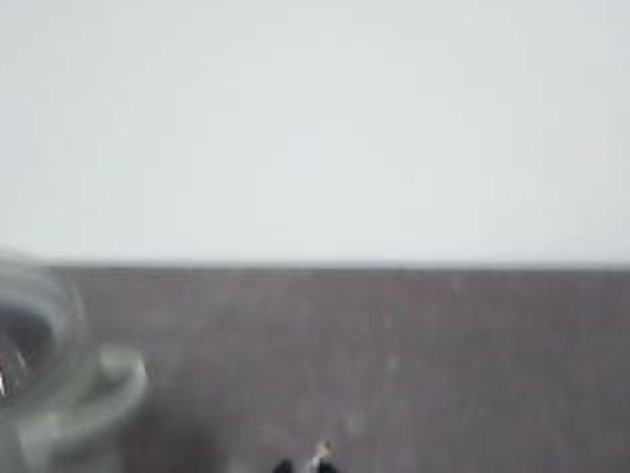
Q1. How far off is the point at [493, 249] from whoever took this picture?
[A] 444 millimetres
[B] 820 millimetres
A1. B

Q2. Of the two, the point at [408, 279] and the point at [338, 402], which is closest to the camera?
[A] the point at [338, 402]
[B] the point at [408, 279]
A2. A

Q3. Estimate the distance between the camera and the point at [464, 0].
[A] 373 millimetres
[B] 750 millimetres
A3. B

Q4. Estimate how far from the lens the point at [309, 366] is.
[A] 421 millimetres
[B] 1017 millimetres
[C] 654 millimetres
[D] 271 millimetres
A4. C

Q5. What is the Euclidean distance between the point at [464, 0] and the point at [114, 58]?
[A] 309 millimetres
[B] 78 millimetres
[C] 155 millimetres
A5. A

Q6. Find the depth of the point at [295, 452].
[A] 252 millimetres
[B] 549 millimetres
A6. B

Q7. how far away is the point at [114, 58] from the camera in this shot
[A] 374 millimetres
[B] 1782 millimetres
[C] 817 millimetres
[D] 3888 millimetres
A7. C

